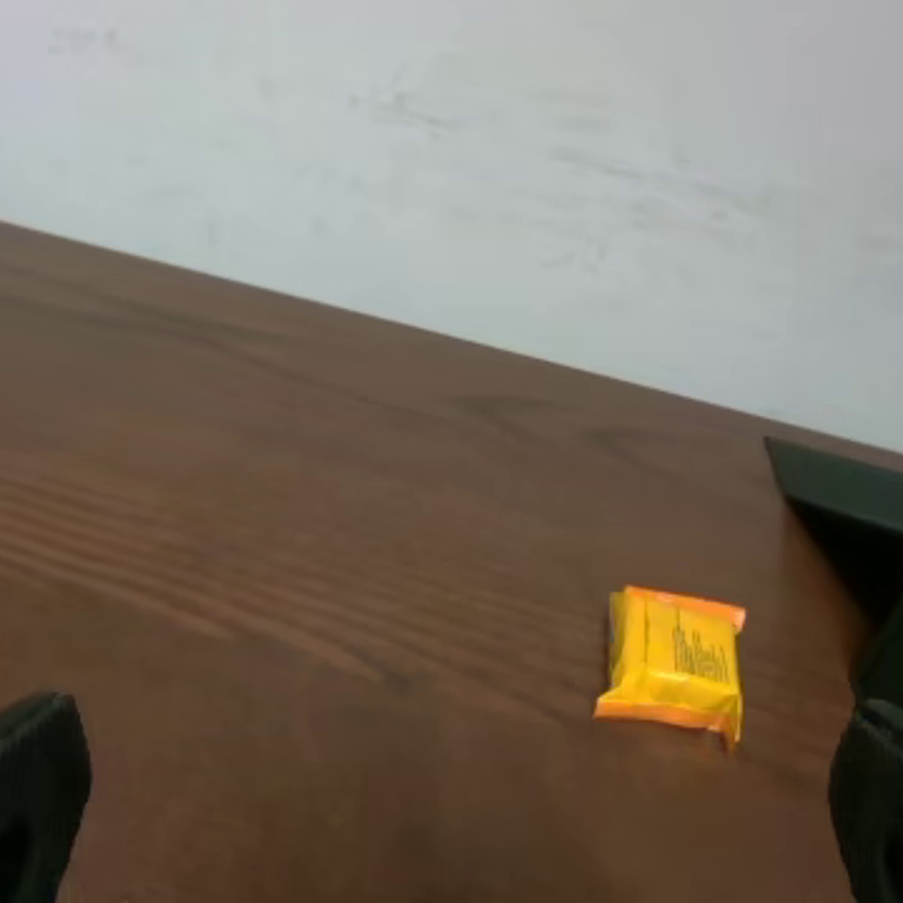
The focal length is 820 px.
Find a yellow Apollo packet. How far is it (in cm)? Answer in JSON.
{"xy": [675, 653], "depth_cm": 33.3}
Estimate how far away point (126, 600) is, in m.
0.329
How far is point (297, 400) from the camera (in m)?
0.494
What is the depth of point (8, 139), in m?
0.629
